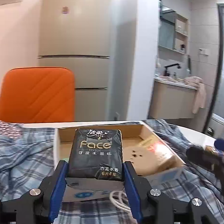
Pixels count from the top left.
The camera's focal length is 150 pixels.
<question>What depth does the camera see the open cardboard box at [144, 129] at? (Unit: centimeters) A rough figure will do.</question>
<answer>Around 41 centimeters</answer>
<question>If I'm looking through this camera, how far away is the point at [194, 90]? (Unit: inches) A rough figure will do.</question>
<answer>Around 63 inches</answer>
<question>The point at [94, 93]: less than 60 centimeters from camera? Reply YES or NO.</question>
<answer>NO</answer>
